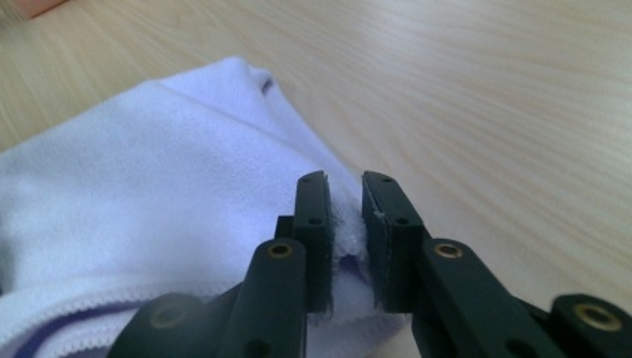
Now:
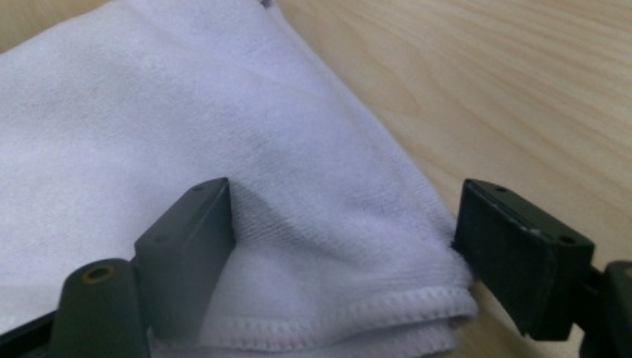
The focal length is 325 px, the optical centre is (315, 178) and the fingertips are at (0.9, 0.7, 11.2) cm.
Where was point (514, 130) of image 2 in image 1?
[461, 191]
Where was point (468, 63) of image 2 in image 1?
[428, 137]
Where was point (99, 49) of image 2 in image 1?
[142, 112]
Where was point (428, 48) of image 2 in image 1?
[398, 124]
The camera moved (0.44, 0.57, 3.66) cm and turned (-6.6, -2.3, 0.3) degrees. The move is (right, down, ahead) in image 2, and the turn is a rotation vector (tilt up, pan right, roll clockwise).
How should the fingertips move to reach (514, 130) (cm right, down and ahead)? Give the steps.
Same point in image 1: (461, 191)
Lens distortion: small
Corrected for the turn = (461, 191) rotated by (6.6, 2.3, -0.3) degrees = (477, 153)
Disparity in x = 477 − 514 = -37 px
Pixels from centre = 477 − 315 = 162 px
Depth = (focal length × move right − pixels from centre × move ahead) ÷ disparity = (325 × 0.44 − 162 × 3.66) ÷ (-37) = (143 − 592.92) ÷ (-37) = -449.92 ÷ (-37) = 12.2 cm
Right of the camera = (x − centre x) × depth ÷ focal length = (514 − 315) × 12.2 ÷ 325 = 7.5 cm
Down from the camera = (y − centre y) × depth ÷ focal length = (130 − 178) × 12.2 ÷ 325 = -1.8 cm
Offset = (right, down, depth) − fingertips = (7.5, -1.8, 12.2) − (0.9, 0.7, 11.2) = (6.6, -2.5, 1.0) cm
Is that point where the fingertips would close? no
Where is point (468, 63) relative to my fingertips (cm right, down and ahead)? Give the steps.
Same point in image 1: (428, 137)
Lens distortion: small
Corrected for the turn = (428, 137) rotated by (6.6, 2.3, -0.3) degrees = (445, 97)
Disparity in y = 97 − 63 = 34 px
Pixels from centre = 97 − 178 = -81 px
Depth = (focal length × move down − pixels from centre × move ahead) ÷ disparity = (325 × 0.57 − (-81) × 3.66) ÷ 34 = (185.25 − (-296.46)) ÷ 34 = 481.71 ÷ 34 = 14.2 cm
Right of the camera = (x − centre x) × depth ÷ focal length = (468 − 315) × 14.2 ÷ 325 = 6.7 cm
Down from the camera = (y − centre y) × depth ÷ focal length = (63 − 178) × 14.2 ÷ 325 = -5.0 cm
Offset = (right, down, depth) − fingertips = (6.7, -5.0, 14.2) − (0.9, 0.7, 11.2) = (5.8, -5.7, 3.0) cm
Is that point where the fingertips would close? no
